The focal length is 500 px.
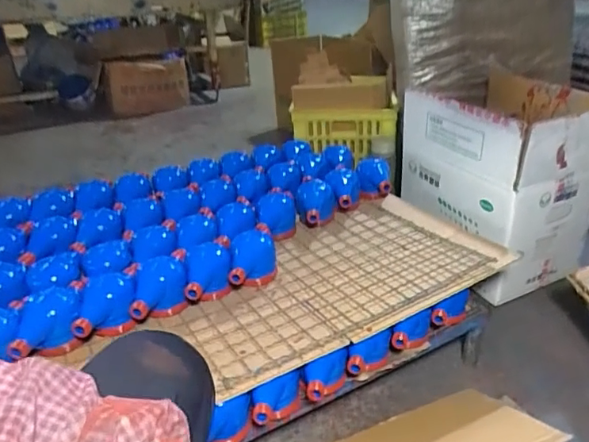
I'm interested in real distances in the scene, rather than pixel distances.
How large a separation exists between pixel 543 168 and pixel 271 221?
581mm

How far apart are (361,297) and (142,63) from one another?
6.172 ft

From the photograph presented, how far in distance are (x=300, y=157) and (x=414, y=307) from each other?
22.09 inches

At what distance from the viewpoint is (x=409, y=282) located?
871mm

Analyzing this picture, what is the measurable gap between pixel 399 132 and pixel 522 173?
1.422ft

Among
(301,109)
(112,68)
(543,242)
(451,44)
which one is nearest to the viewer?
(543,242)

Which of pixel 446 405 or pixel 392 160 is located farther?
pixel 392 160

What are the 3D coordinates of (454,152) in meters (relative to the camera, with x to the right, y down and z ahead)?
(0.380, -0.162, 1.166)

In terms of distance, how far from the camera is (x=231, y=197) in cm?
110.9

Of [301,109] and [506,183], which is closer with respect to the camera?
[506,183]

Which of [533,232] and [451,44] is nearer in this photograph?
[533,232]

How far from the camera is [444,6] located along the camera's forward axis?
4.468ft

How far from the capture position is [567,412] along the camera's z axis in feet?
2.865

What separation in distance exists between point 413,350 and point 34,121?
2.316 metres

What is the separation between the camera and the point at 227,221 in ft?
3.396

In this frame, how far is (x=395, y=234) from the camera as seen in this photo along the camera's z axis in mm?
1033

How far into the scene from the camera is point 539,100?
1.222 m

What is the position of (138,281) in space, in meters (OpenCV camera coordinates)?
(-0.252, 0.098, 0.831)

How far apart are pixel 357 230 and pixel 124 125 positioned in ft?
6.182

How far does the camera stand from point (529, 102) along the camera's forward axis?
1.235 meters

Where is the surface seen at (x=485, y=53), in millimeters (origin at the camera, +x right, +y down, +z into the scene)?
(559, -490, 1433)

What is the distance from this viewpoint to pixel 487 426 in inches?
32.16

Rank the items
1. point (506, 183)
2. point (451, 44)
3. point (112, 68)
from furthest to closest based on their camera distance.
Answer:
point (112, 68), point (451, 44), point (506, 183)
